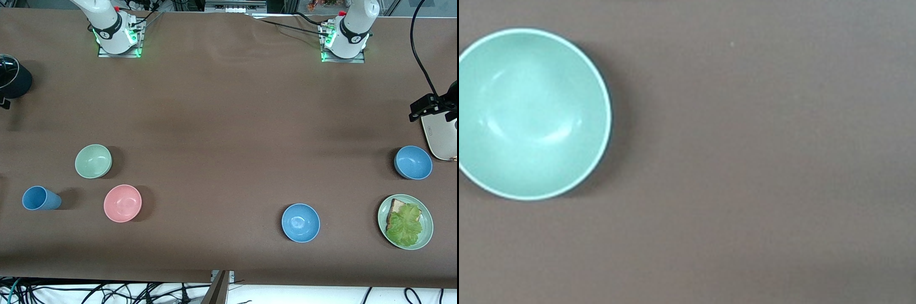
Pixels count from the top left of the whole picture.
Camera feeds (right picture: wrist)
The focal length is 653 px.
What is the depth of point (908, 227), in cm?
57.8
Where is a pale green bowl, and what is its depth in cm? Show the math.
Position in the image: (526, 115)
Opposite edges: (525, 29), (525, 200)
Size in pixels = 200 − 29 = 171 px
True size ≈ 13.5 cm
Distance from the camera = focal length × true size / size in pixels = 653 × 13.5 / 171 = 51.6 cm
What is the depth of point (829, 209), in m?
0.576
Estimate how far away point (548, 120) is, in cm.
56.0
